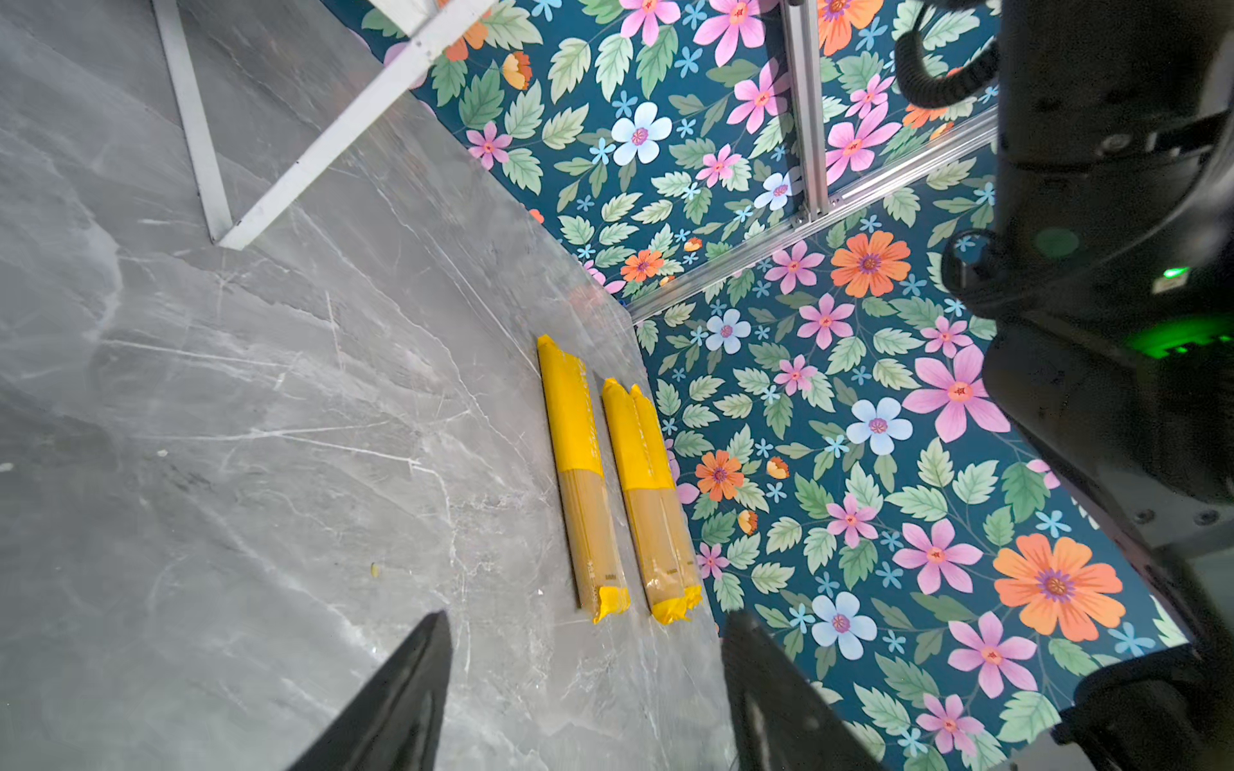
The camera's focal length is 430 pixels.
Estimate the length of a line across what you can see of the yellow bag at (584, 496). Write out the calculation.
Physical size ≈ 26.3 cm
Edges: (555, 344), (607, 614)
Size in pixels = √((607 - 555)² + (614 - 344)²) = 275 px
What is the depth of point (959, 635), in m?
0.597
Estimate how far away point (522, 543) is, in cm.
35.3
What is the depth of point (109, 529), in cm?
15.8
